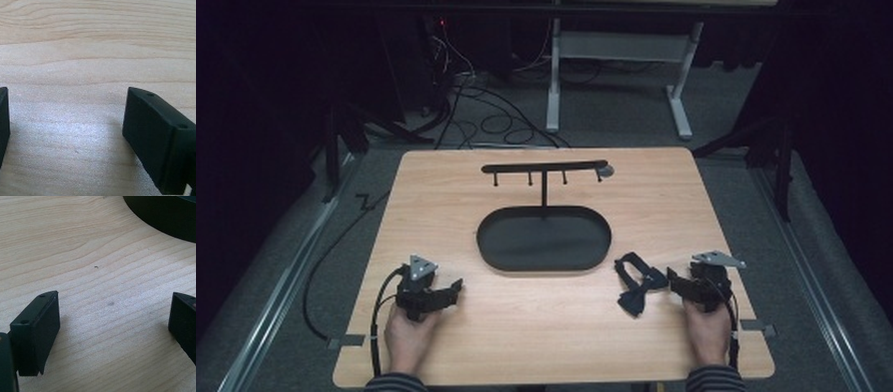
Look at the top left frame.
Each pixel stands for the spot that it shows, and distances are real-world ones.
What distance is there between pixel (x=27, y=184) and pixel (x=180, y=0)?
15.1 centimetres

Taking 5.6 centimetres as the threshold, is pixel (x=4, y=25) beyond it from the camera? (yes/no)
yes

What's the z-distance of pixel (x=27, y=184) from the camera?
9.4 centimetres

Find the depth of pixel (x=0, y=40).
12.7 centimetres

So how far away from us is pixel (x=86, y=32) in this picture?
14.1 centimetres

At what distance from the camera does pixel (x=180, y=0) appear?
16.9 centimetres

